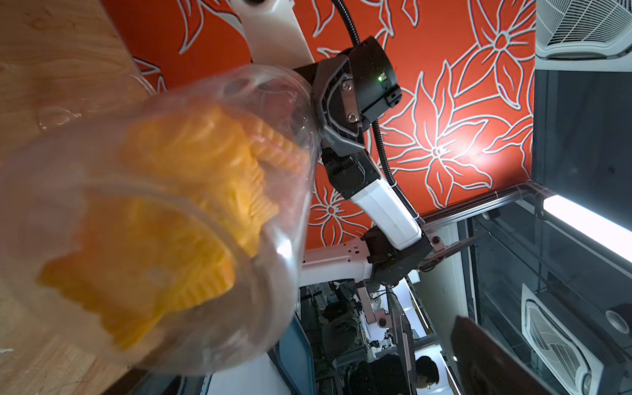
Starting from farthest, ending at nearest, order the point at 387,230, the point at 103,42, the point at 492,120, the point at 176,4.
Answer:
the point at 492,120 > the point at 176,4 > the point at 103,42 > the point at 387,230

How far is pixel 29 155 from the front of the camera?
65mm

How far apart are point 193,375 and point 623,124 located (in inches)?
127.46

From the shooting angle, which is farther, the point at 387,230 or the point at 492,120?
the point at 492,120

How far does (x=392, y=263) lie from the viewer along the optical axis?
46.0cm

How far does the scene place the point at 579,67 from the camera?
148.3 centimetres

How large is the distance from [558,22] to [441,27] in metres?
1.633

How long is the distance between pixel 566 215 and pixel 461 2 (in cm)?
57.2

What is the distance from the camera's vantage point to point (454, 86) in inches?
25.72

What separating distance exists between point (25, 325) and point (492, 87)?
36.95 inches

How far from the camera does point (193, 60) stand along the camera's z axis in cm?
60.6

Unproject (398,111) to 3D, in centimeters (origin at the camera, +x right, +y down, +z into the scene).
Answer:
(22.8, -22.2, 67.9)

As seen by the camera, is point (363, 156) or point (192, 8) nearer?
point (363, 156)

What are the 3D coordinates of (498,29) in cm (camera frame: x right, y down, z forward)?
(45.3, -39.2, 59.5)

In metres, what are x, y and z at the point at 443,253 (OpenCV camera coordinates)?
(0.369, 0.149, 0.730)

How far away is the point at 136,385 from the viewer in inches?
2.70

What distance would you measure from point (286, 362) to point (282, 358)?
1.06 inches

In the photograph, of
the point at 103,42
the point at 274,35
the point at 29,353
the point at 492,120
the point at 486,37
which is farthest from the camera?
the point at 492,120

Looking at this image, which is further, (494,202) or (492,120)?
(494,202)

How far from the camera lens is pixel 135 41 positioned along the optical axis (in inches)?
23.00

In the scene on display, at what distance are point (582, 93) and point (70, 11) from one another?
321.6 cm

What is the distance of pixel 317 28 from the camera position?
58.6 centimetres

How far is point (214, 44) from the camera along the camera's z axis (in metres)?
0.594
